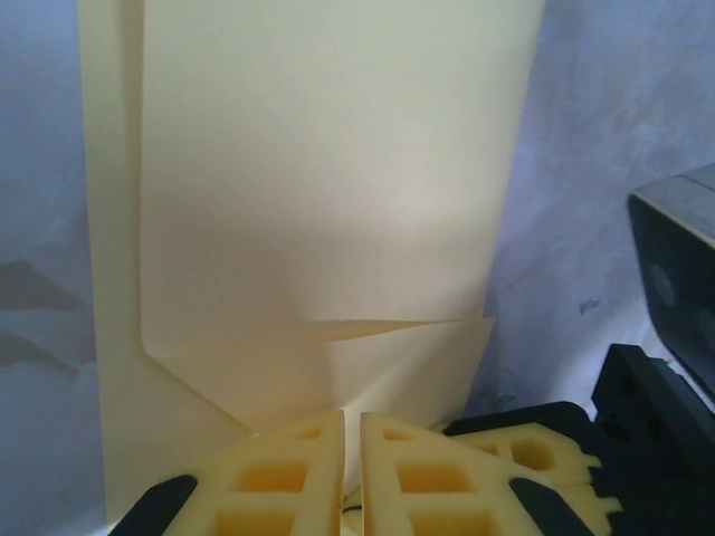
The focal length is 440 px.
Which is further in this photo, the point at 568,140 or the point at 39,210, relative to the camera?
the point at 568,140

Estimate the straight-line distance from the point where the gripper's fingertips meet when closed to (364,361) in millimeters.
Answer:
20

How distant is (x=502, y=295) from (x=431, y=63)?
72 mm

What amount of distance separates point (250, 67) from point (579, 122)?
0.10 meters

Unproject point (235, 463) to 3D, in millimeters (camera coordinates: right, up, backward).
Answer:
(-18, -30, -68)

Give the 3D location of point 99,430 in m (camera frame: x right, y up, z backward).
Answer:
(-0.044, -0.028, -0.077)

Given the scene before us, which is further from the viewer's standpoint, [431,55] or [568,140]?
[568,140]

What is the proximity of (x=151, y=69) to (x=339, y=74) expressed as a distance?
1.33 inches

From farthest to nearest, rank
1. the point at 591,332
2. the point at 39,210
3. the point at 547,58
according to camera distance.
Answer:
1. the point at 591,332
2. the point at 547,58
3. the point at 39,210

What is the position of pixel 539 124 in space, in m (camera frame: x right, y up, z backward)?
(0.053, 0.041, -0.122)

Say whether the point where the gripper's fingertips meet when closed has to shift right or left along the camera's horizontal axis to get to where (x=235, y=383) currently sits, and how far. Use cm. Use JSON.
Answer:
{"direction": "left", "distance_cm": 2.4}

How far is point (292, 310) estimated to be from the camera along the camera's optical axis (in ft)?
0.30

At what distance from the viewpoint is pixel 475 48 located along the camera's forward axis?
3.96 inches

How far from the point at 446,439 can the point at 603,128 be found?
118 mm

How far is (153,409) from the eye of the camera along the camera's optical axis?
0.267 feet

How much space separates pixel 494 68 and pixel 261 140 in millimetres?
63

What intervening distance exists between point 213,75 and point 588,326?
16.6 centimetres

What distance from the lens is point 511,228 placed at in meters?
0.13

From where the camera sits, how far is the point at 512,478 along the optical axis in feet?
0.21

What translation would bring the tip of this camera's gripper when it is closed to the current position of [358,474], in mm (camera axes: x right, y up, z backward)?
(1, -20, -24)

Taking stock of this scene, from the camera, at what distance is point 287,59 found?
77 millimetres

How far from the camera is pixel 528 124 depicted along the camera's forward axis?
0.12 m

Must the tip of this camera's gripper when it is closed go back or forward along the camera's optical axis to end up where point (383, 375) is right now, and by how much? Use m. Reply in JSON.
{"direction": "forward", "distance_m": 0.021}

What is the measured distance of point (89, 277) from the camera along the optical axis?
0.07m

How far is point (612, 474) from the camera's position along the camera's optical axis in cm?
10.0

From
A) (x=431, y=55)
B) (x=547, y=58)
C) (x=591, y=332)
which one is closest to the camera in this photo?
(x=431, y=55)

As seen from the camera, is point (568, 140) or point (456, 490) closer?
point (456, 490)
